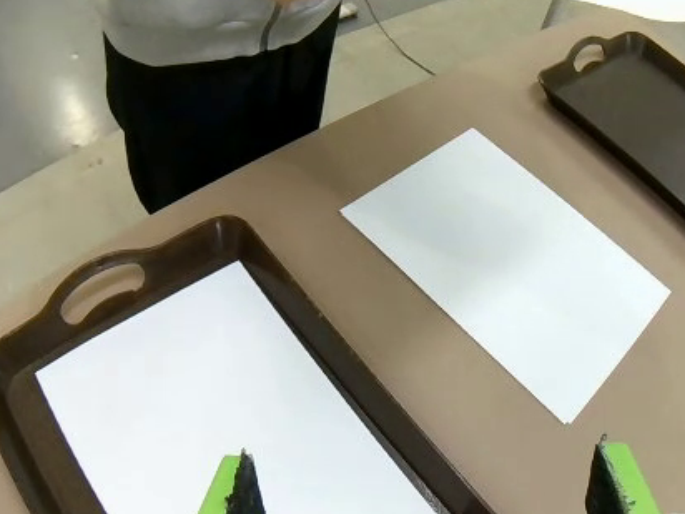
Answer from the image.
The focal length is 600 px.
> Quick question, how long is the sheet at [541, 288]? Reply in plain English.
From one end to the other, the sheet at [541, 288] is roughly 29.7 centimeters.
> Who is nearer to the camera, the sheet at [541, 288] or the tray at [637, 100]? Reply in plain English.
In the depth comparison of the sheet at [541, 288] and the tray at [637, 100], the closer one is the sheet.
